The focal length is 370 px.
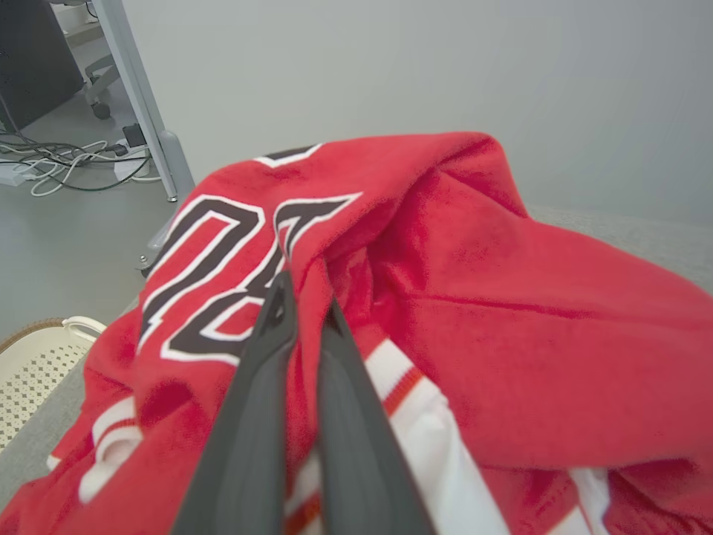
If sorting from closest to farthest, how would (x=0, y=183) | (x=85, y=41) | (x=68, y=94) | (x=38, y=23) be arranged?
(x=0, y=183)
(x=38, y=23)
(x=68, y=94)
(x=85, y=41)

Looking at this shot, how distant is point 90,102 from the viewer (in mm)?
1334

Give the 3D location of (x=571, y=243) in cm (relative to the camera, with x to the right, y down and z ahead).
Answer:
(7.7, -0.9, 14.0)

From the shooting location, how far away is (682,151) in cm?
46.1

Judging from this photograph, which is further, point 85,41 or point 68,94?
point 85,41

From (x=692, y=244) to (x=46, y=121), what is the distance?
1.945 m

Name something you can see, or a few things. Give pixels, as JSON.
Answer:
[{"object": "garment", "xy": [502, 312]}]

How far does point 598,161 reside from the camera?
496mm

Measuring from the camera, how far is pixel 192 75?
55.5cm

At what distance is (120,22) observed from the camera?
530 millimetres

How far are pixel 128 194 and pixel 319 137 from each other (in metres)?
0.762

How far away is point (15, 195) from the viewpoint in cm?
103.5

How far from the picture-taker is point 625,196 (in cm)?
51.8

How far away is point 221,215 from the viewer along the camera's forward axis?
0.417 ft

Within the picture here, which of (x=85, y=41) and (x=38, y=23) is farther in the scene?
(x=85, y=41)

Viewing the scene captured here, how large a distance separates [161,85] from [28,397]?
0.539m

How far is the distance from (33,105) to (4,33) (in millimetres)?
265

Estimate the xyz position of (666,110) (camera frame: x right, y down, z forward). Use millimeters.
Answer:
(350, -178, 436)
